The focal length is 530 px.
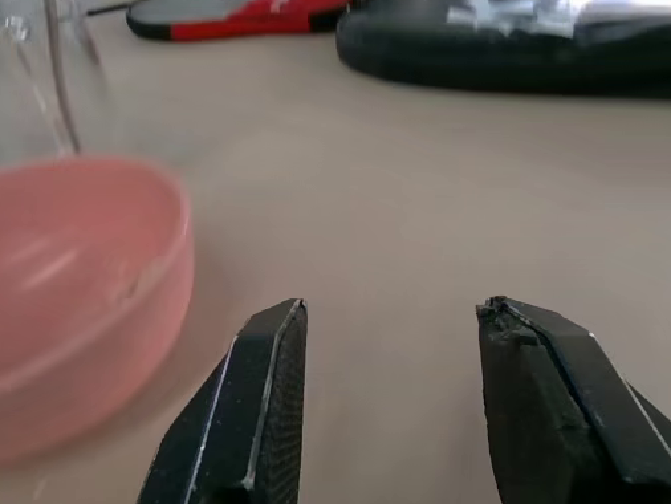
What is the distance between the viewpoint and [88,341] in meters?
0.126

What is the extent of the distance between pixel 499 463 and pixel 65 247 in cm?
18.0

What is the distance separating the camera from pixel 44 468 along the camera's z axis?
0.427 ft

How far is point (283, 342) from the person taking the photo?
76mm

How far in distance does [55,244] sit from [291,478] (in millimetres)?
167

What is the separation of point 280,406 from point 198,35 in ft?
1.627

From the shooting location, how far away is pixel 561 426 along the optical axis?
0.061 m

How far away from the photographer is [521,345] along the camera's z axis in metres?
0.072

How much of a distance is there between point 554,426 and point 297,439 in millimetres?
37

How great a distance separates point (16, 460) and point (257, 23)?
1.450ft

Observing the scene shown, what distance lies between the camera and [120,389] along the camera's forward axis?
142 millimetres

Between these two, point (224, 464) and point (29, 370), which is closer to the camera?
point (224, 464)

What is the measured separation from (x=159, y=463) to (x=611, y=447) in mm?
51

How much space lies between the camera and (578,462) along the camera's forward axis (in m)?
0.057

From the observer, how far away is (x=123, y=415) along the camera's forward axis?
0.141 meters

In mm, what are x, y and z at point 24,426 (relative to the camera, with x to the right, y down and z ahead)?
(-76, 43, 127)

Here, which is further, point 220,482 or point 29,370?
point 29,370

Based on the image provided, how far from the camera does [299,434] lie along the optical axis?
0.259 feet

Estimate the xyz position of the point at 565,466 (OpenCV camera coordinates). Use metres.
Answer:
(0.026, 0.024, 0.058)

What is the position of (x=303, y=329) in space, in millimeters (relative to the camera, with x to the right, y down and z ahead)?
(-5, 13, 88)
